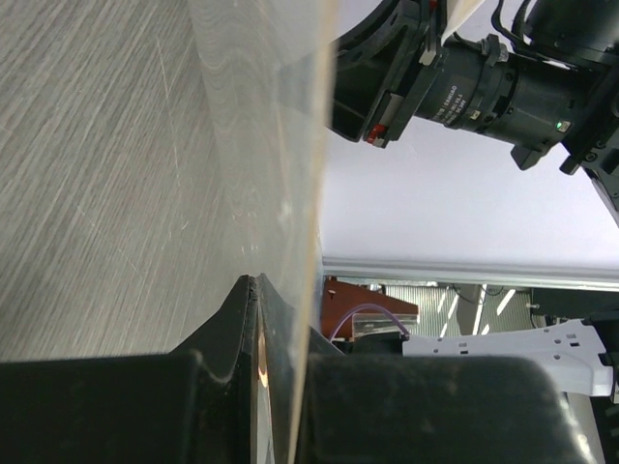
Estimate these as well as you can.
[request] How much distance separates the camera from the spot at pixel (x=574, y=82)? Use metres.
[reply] 0.286
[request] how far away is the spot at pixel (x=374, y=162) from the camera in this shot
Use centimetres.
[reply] 66.1
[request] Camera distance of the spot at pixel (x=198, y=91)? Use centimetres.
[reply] 23.8
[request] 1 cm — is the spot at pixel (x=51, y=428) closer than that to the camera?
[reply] no
